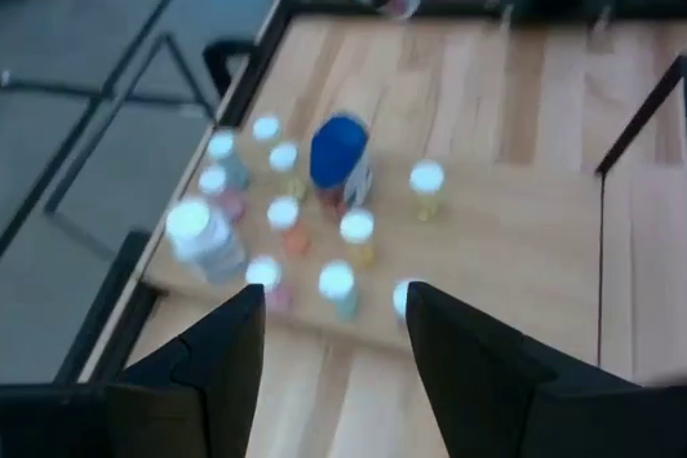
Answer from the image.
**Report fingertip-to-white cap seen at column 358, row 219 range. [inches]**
Roughly 9.1 inches.

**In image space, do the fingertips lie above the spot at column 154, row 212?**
No.

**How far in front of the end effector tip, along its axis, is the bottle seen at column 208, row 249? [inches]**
Roughly 9.2 inches.

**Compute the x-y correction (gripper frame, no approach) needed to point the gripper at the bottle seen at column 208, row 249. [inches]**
Left: 3.4 inches / down: 3.2 inches.

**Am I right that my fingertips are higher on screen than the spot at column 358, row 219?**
No.

